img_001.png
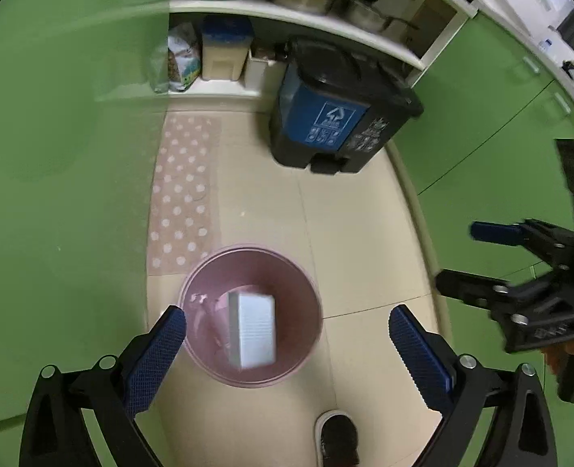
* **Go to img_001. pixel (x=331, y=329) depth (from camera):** 65.7 cm
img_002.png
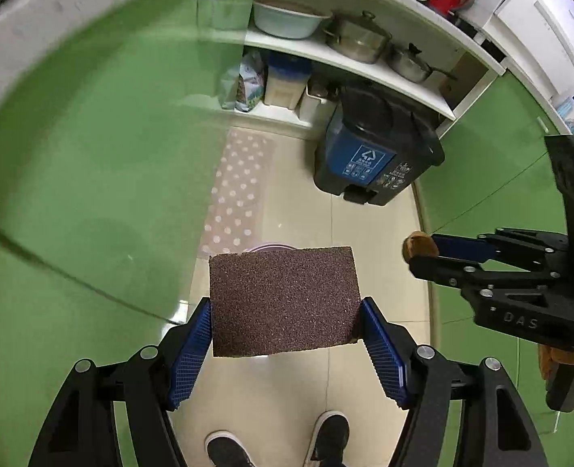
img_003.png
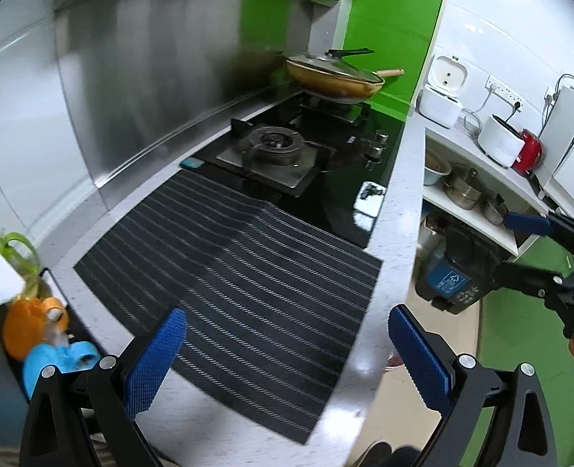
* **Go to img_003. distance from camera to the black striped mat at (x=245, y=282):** 33.7 cm
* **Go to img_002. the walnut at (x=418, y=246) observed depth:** 17.8 cm
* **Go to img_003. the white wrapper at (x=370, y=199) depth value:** 47.5 cm
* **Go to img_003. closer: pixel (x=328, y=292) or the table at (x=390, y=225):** pixel (x=328, y=292)
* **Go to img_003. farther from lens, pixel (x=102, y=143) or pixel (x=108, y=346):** pixel (x=102, y=143)
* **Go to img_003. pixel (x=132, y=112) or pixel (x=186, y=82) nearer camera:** pixel (x=132, y=112)
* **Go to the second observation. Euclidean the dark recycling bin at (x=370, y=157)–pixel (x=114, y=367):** 82.7 cm
